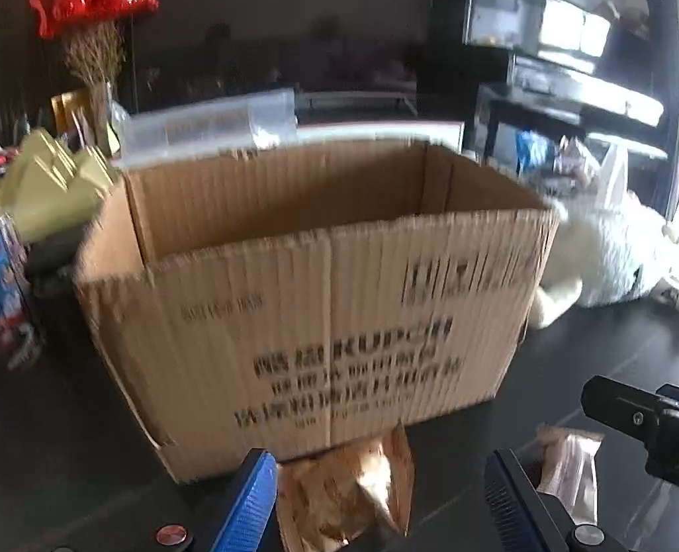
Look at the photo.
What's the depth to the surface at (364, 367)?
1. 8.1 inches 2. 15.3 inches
1
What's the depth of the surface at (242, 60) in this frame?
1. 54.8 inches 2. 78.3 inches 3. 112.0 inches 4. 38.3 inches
1
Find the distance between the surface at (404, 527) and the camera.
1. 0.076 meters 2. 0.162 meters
2
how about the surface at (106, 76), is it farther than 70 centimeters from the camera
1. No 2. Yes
2
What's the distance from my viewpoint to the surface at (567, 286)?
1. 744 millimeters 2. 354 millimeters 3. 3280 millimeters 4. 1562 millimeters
2
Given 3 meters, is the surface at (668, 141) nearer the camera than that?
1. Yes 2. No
1
